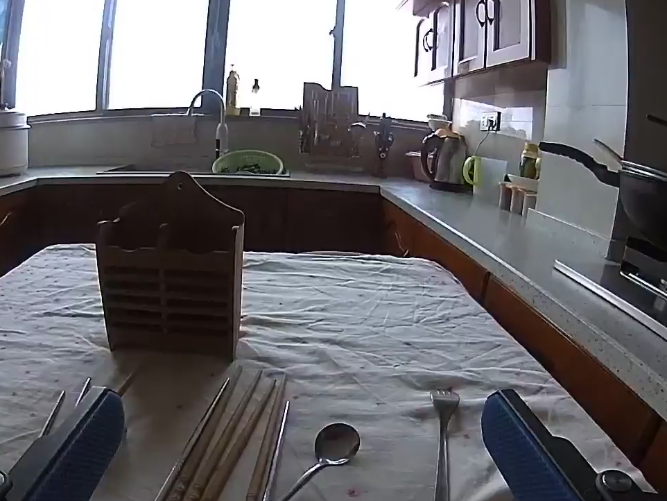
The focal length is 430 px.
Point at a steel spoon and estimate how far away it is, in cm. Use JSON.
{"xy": [336, 443], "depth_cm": 30.2}
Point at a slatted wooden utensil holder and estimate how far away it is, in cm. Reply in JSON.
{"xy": [171, 251], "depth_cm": 39.7}
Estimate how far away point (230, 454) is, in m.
0.29
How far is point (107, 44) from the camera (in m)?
2.02
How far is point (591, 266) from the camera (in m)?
0.66
